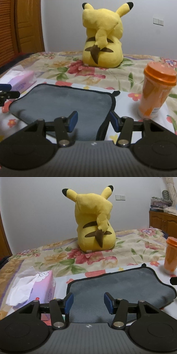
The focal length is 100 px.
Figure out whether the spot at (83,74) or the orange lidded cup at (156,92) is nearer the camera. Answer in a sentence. The orange lidded cup at (156,92) is closer.
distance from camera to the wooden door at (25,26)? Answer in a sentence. It's about 1172 mm away.
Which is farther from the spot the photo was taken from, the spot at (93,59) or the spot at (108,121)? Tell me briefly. Probably the spot at (93,59).
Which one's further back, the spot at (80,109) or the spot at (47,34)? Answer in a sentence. That would be the spot at (47,34).
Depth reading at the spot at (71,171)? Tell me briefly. Depth: 34 mm.
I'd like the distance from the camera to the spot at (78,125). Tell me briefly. Depth: 203 mm.
